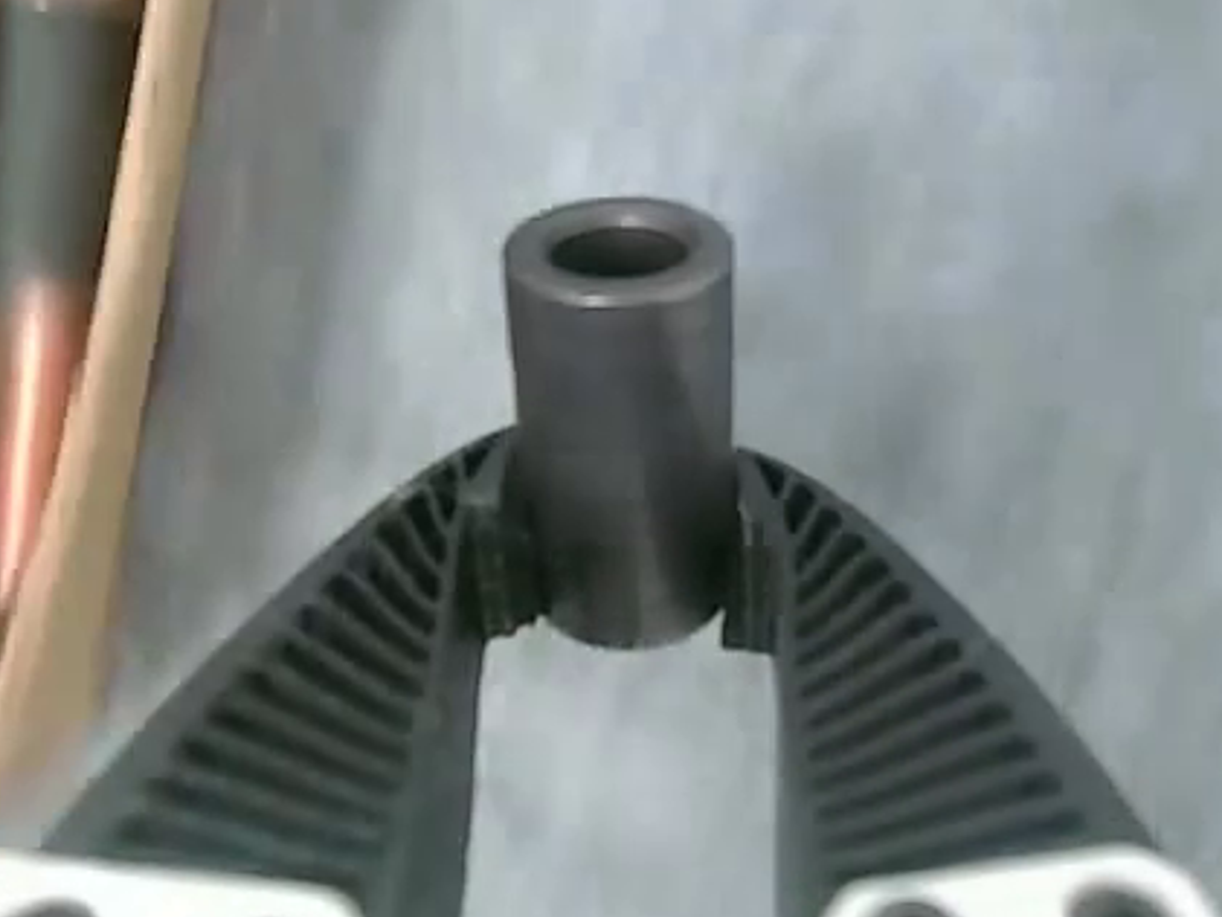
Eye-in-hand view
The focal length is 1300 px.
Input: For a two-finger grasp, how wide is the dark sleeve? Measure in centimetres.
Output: Probably around 1.8 cm.
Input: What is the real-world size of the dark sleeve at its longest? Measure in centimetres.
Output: Around 3.9 cm long.
